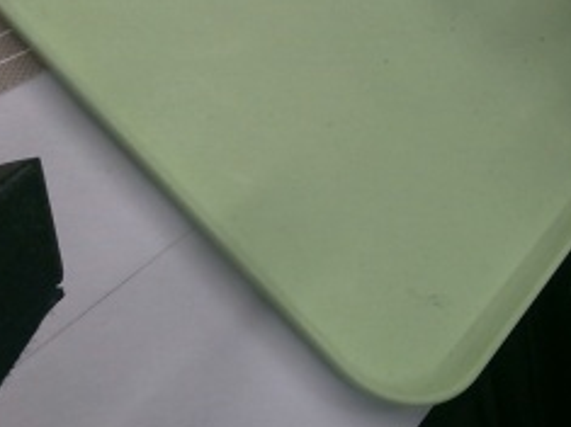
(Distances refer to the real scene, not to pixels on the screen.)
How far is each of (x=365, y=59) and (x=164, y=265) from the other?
0.141m

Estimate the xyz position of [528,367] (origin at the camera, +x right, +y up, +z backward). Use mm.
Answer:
(113, -72, -243)

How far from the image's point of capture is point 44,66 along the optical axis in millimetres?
216

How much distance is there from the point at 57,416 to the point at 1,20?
0.165m

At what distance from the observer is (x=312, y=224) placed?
20.6 centimetres

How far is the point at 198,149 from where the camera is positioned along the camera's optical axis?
209 mm

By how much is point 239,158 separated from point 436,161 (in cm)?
8.9

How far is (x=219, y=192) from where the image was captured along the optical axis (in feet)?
0.666

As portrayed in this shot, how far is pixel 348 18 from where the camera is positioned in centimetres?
26.6

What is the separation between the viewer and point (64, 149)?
0.200 meters

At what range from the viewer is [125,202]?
0.642ft

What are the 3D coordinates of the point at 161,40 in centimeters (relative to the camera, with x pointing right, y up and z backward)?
(-5.4, 7.6, -23.1)

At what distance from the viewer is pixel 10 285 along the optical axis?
0.242 ft

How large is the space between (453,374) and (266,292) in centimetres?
7.3

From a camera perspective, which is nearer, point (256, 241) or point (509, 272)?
point (256, 241)

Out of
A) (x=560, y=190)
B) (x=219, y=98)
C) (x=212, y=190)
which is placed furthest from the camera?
(x=560, y=190)

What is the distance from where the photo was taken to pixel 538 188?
0.799 feet

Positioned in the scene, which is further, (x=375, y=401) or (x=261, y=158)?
(x=261, y=158)

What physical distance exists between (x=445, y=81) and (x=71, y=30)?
0.174 m

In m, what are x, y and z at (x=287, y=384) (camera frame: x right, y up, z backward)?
(0.001, -0.059, -0.178)

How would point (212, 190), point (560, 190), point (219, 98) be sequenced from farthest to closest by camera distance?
point (560, 190) > point (219, 98) > point (212, 190)

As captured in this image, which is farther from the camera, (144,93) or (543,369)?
(543,369)

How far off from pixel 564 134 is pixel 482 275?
3.99 inches
